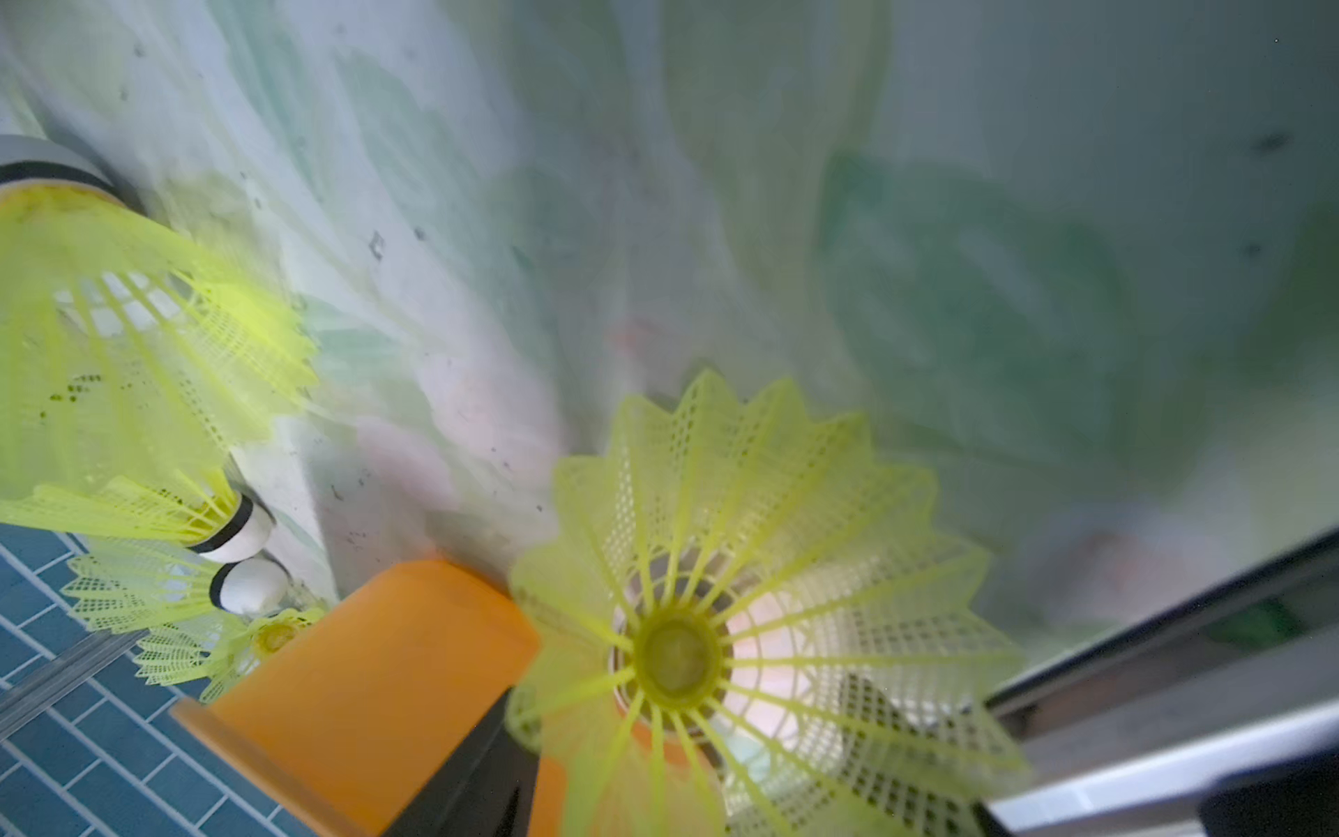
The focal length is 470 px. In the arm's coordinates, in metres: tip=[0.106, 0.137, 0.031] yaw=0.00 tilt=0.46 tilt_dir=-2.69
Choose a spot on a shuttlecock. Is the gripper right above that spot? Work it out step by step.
Shuttlecock: pixel (155, 356)
Going straight down, the gripper lands at: (716, 597)
Error right in the picture ≈ -0.152 m
Error up in the picture ≈ 0.036 m
Picture right, in the arm's axes = (cos(yaw), sin(yaw)) = (cos(0.00), sin(0.00)) = (1.000, 0.000)
Picture up, in the arm's axes = (-sin(yaw), cos(yaw)) = (0.000, 1.000)
Move = error right × picture right + error up × picture up = -0.152 × (1.000, 0.000) + 0.036 × (0.000, 1.000) = (-0.152, 0.036) m
New position = tip + move = (0.106, 0.137) + (-0.152, 0.036) = (-0.046, 0.173) m
Length of the move = √((-0.152)² + 0.036²) = 0.156 m
Lined up (within 0.02 m)? 0.156 ≥ 0.02, so no
